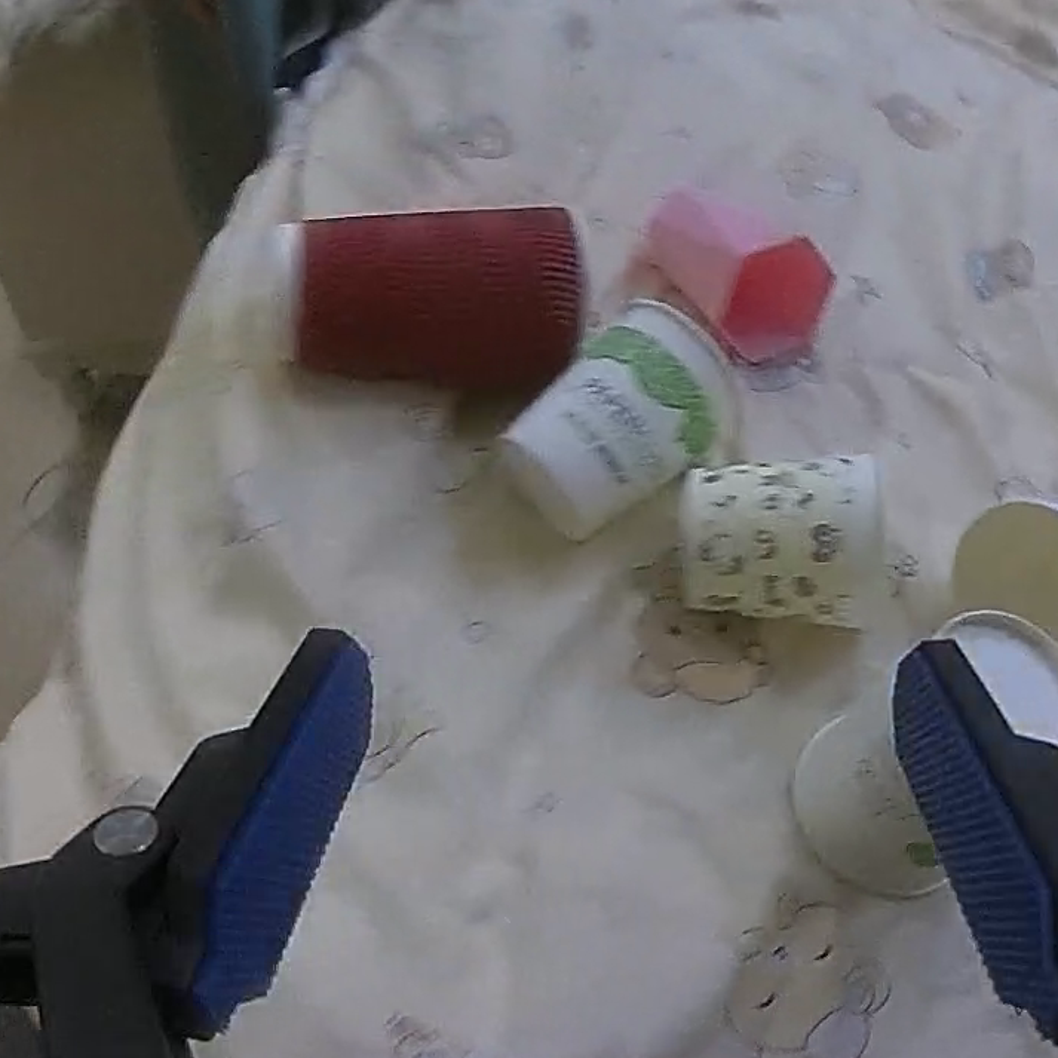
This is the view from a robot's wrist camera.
Which of the red ribbed cup at (431, 301) or the green-print cup at (778, 539) would a wiper moving upward from the image's bottom border reach sooner?

the green-print cup

If the green-print cup at (778, 539) were shoved to the right across the picture, would it head toward the edge or the middle?

the edge

Tap the red ribbed cup at (431, 301) on its side nearest the green-print cup at (778, 539). Does it scoot right or left as the camera sees it?

left

If detections are sorted by top-left-origin y in ascending order, which comes first, the pink cup at (753, 270) or the green-print cup at (778, 539)?

the pink cup

If tape were laid horizontally from the left edge of the picture, which would it reach only using more tape, the white-and-green cup at (625, 417) or the red ribbed cup at (431, 301)?

the white-and-green cup

